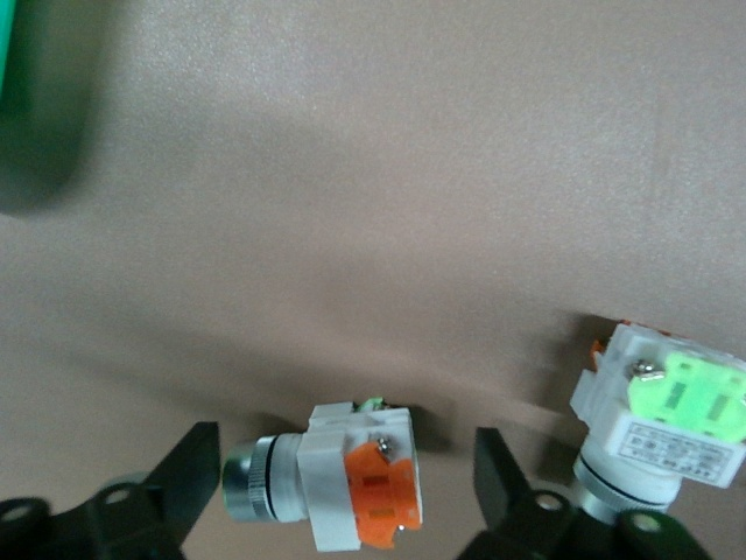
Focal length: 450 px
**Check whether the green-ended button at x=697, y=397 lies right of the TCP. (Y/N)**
Y

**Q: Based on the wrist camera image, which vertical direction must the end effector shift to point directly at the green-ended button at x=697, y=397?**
Up

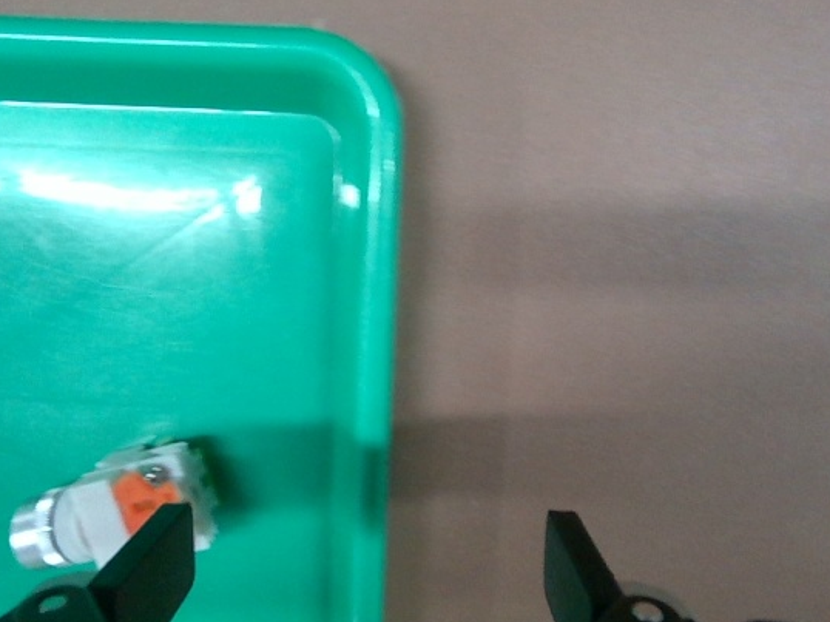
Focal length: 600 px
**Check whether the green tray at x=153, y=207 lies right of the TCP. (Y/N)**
N

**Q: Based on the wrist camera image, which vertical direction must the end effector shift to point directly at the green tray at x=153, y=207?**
Up

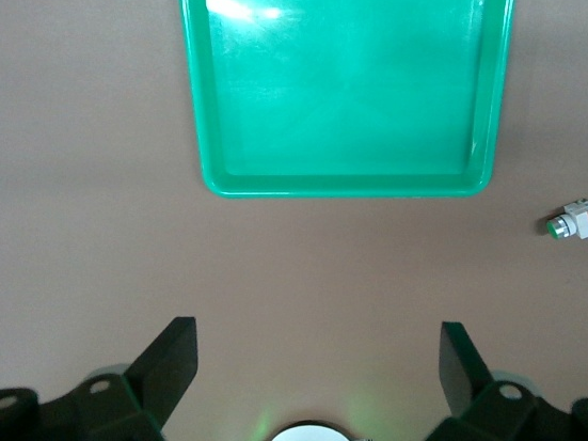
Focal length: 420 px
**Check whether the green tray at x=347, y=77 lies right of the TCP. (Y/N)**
Y

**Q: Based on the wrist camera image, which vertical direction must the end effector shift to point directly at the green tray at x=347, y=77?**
Up

